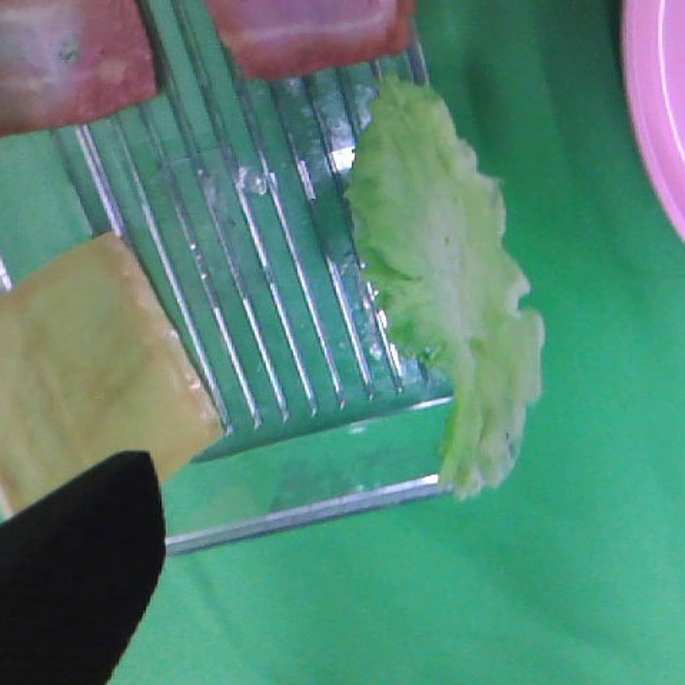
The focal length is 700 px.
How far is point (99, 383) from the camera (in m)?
0.226
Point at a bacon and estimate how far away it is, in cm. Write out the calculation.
Pixel: (279, 39)
Edges: (222, 39), (409, 39)
Size in pixels = 409 - 222 = 187 px
True size: about 5.8 cm
Depth = focal length * true size / size in pixels = 700 * 5.8 / 187 = 21.7 cm
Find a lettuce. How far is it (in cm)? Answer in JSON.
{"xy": [472, 339], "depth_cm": 16.7}
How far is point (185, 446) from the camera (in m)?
0.250
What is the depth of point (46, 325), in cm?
20.9
